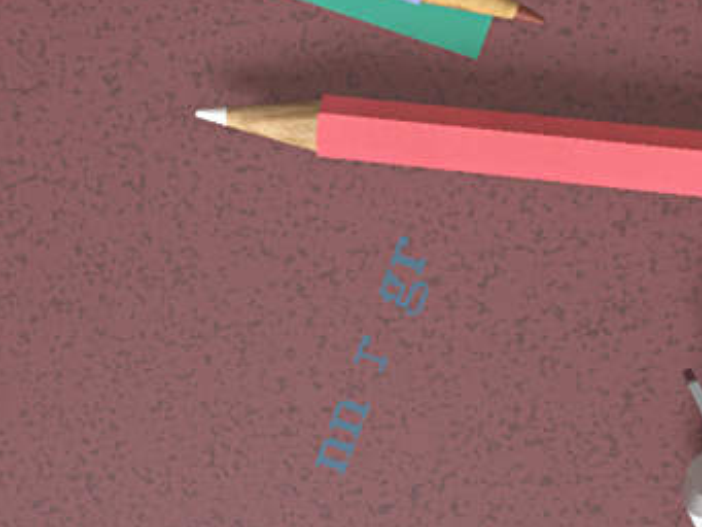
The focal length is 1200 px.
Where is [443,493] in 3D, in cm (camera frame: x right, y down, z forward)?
(1.6, 4.0, 20.8)

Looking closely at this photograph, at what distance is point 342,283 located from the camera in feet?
0.660

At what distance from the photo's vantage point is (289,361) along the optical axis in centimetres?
20.5

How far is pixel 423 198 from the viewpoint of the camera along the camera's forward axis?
0.645 feet

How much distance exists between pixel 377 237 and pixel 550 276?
2.8cm

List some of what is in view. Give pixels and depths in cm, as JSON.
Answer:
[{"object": "pencil", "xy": [577, 151], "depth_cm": 18.3}]

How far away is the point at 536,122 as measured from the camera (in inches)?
7.31

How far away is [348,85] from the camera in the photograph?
19.4 centimetres

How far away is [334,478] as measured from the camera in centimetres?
20.9

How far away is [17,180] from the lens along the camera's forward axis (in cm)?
20.3

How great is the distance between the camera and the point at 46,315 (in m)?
0.208

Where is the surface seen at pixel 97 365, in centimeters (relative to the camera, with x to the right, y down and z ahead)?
(-4.5, 1.8, 20.9)
